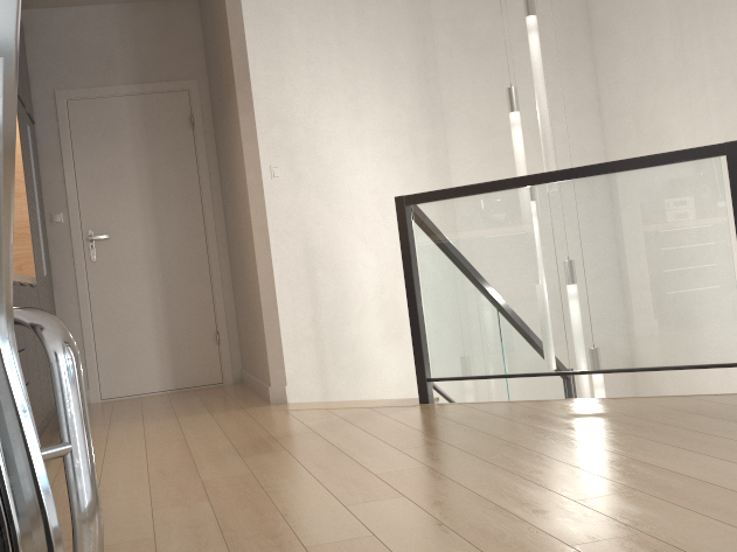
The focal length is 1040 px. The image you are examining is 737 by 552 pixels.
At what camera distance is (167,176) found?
709 cm

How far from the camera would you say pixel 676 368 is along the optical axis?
171 inches

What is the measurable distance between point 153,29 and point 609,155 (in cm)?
345

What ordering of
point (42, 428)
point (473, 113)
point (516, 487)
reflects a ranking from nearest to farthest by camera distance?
point (516, 487) < point (42, 428) < point (473, 113)

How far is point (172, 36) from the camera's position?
7116 millimetres

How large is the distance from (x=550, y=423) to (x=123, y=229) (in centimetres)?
393

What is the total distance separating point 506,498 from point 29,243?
12.2 ft

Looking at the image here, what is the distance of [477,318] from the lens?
4.82m

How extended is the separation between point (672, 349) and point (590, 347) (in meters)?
0.35

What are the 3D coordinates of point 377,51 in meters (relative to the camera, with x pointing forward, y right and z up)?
(6.83, 0.06, 1.48)

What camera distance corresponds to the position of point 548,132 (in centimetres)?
569

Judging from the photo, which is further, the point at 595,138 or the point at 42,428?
the point at 595,138

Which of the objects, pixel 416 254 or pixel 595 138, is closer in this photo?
pixel 416 254

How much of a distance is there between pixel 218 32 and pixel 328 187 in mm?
1144

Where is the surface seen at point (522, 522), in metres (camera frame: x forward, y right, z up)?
(2.58, 0.38, -0.61)

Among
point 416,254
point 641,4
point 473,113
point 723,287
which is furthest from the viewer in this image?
point 473,113

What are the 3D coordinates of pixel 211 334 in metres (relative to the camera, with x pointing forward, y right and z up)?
(7.13, -1.08, -0.40)

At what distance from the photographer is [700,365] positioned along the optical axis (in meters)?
4.29

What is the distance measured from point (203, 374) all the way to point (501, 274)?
3.02 metres

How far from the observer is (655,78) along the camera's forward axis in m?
6.99

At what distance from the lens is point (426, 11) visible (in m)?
7.49

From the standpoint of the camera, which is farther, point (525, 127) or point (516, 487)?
point (525, 127)

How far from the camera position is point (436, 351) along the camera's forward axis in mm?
4942
